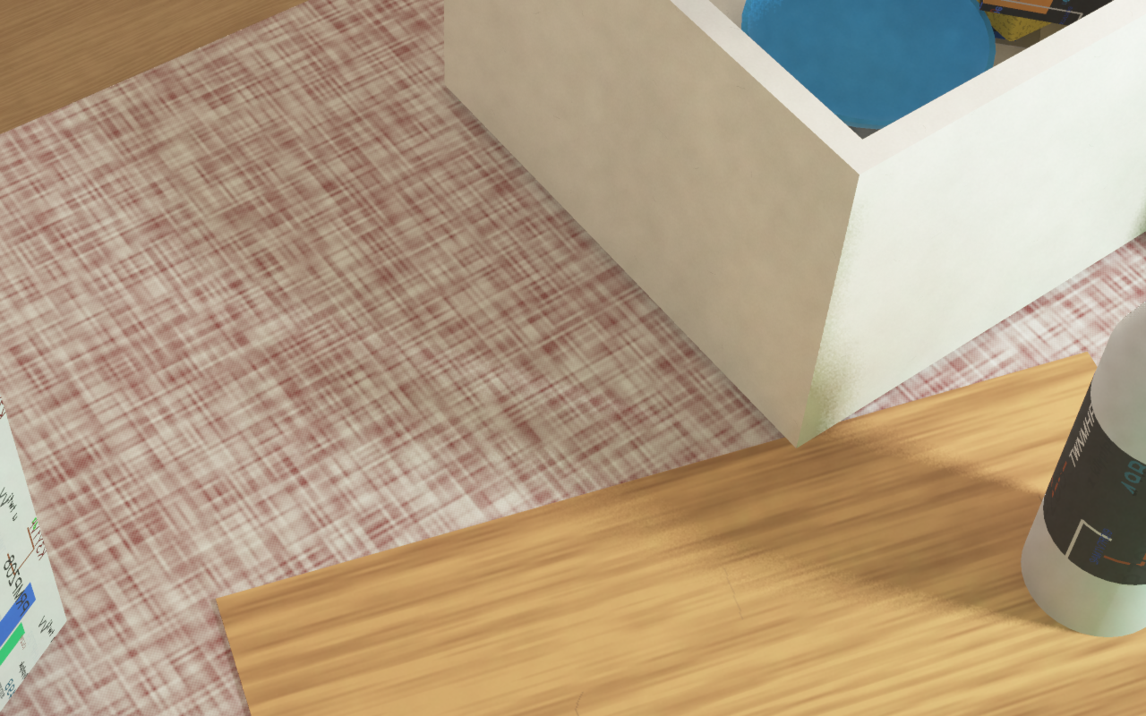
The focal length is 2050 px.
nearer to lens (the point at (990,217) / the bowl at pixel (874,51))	The point at (990,217).
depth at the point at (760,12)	100 centimetres.
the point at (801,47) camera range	100 centimetres.
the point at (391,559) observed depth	82 centimetres.
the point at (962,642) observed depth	81 centimetres.
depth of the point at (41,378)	87 centimetres.
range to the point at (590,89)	87 centimetres.
